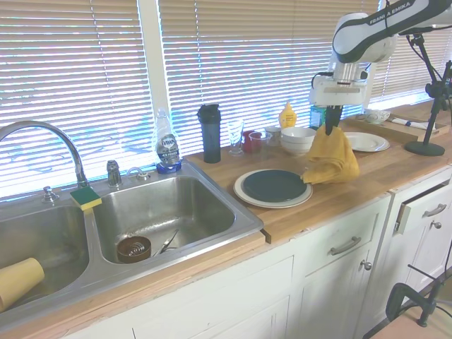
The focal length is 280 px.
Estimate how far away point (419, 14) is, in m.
0.574
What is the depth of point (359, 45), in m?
0.676
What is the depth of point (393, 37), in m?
0.723
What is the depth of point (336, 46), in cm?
71.7
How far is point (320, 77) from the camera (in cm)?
84.1
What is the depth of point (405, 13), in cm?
59.3
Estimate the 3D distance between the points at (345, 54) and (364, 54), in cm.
4.5
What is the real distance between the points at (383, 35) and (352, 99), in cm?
27.5
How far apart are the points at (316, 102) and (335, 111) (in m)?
0.089
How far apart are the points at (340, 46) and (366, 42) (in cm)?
6.1
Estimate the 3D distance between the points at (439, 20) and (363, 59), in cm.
17.3
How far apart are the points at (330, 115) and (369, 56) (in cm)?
21.7
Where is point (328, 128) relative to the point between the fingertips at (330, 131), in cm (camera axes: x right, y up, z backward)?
-0.9, 1.0, 1.2
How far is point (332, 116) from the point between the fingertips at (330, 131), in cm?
5.5
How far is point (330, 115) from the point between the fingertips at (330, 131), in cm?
6.2
